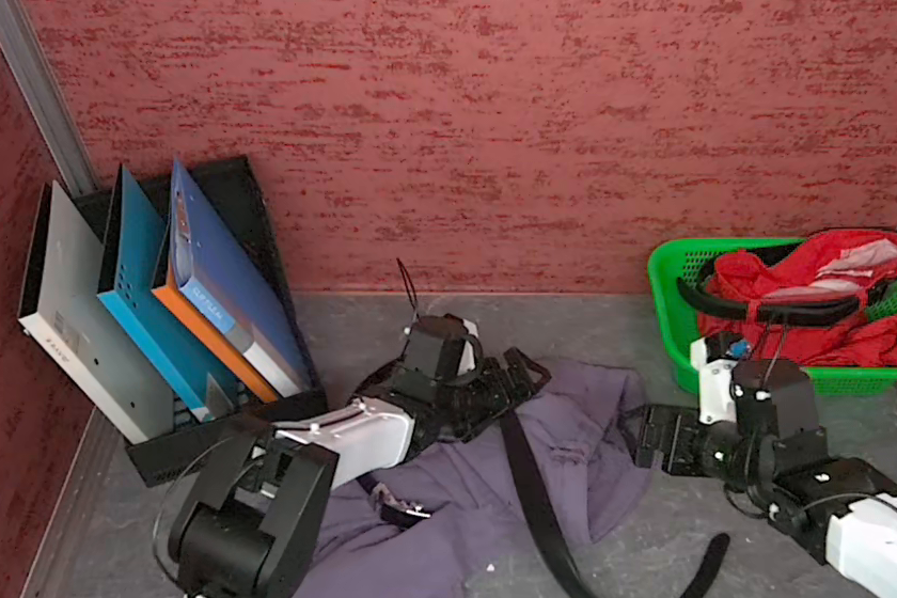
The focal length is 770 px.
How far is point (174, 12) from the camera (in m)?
0.910
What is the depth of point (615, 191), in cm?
111.6
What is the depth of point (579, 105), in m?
0.997
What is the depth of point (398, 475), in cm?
97.5
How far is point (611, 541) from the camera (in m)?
0.963
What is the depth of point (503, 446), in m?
0.966
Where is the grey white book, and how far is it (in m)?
(63, 313), 0.835 m
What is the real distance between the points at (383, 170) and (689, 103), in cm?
41.9
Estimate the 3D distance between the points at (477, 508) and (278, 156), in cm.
54.9
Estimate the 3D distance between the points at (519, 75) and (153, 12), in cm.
44.2
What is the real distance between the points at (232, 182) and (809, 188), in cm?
80.6
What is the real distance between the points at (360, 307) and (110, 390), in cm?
42.0
